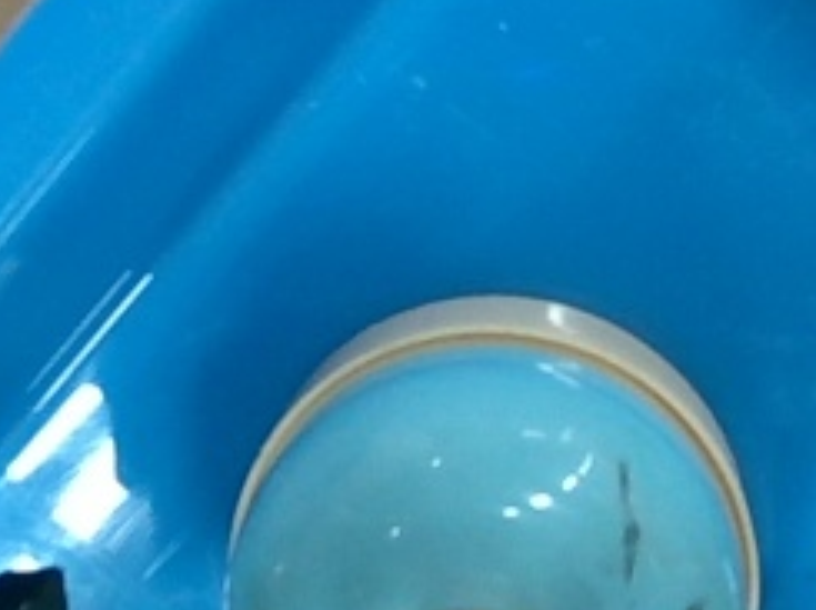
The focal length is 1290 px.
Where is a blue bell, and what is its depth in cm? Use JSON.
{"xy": [494, 588], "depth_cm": 13.3}
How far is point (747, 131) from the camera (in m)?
0.163
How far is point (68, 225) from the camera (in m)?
0.141
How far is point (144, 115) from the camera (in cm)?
13.8
